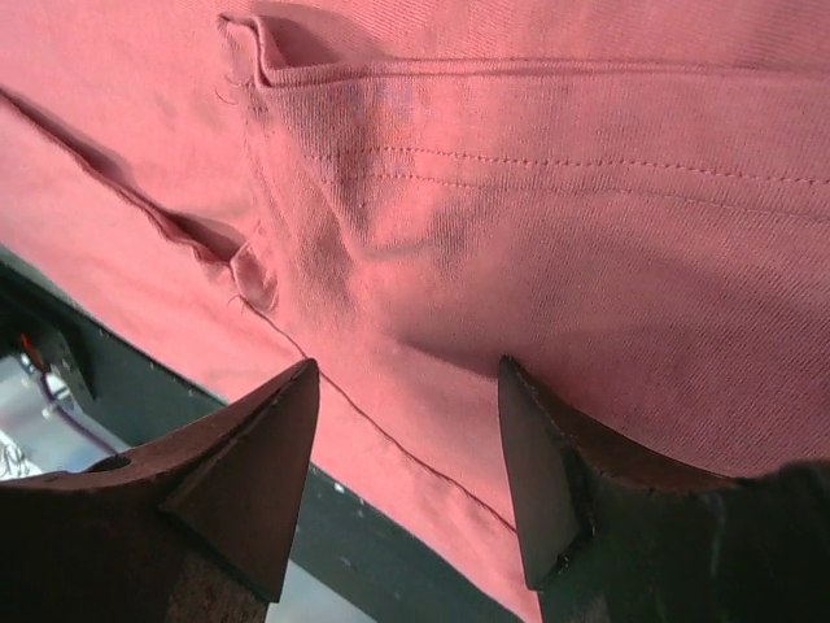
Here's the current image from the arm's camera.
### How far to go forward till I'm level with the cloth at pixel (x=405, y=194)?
22mm.

